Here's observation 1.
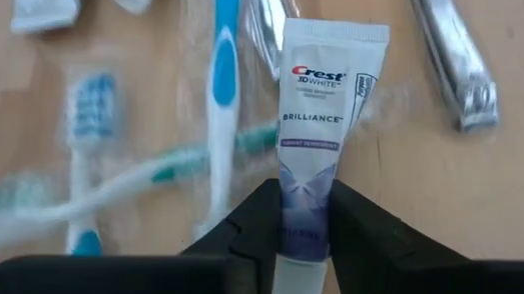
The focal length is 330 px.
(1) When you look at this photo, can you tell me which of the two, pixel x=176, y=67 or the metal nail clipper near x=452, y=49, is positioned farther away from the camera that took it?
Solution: pixel x=176, y=67
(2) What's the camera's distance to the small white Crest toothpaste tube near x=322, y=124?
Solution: around 10 cm
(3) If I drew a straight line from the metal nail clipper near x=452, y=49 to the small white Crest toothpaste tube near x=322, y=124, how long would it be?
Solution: around 7 cm
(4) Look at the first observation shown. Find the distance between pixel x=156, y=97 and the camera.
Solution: around 14 cm
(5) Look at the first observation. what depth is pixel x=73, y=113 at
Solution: around 13 cm
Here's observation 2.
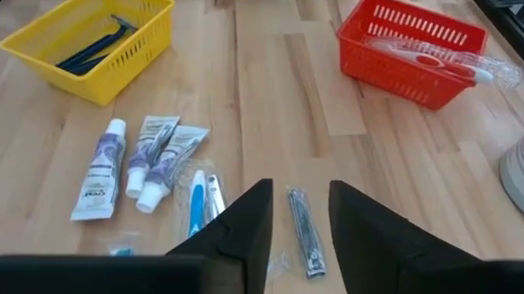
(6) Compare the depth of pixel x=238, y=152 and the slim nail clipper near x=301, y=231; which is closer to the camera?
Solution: the slim nail clipper near x=301, y=231
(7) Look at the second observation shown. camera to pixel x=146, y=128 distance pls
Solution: around 33 cm
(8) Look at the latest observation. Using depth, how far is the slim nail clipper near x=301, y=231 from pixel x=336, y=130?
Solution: around 12 cm
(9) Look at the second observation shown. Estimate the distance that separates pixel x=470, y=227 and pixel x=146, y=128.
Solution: around 32 cm
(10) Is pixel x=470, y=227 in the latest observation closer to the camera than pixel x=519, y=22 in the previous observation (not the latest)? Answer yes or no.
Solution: no
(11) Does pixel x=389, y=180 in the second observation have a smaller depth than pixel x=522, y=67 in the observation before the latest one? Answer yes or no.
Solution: no
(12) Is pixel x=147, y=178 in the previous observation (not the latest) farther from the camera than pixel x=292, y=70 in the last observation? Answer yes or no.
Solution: no
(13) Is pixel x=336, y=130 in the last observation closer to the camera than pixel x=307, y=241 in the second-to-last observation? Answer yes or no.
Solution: no
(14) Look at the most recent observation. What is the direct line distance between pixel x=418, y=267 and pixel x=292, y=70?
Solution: around 36 cm
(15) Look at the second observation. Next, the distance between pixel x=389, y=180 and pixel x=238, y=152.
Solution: around 15 cm
